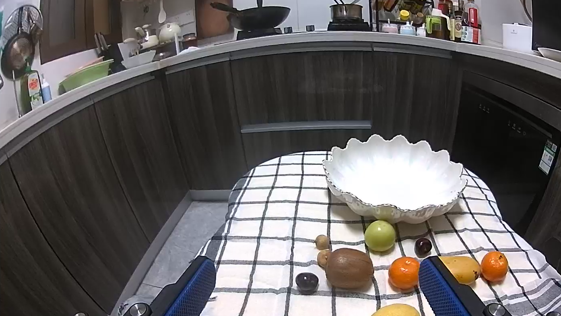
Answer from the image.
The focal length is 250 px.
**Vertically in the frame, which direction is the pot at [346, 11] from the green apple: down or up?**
Up

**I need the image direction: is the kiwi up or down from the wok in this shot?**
Down

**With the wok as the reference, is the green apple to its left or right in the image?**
Right

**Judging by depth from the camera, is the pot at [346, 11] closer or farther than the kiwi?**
Farther

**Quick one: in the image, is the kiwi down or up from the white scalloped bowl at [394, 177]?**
Down

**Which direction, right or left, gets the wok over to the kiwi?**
Right

